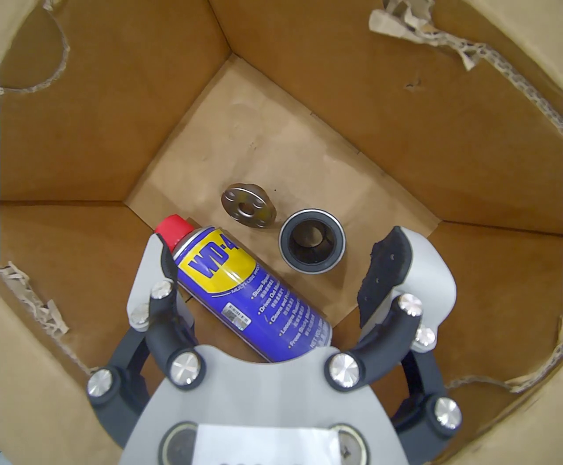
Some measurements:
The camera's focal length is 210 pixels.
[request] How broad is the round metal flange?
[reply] 57 millimeters
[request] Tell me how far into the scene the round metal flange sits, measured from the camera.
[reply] 205 millimeters
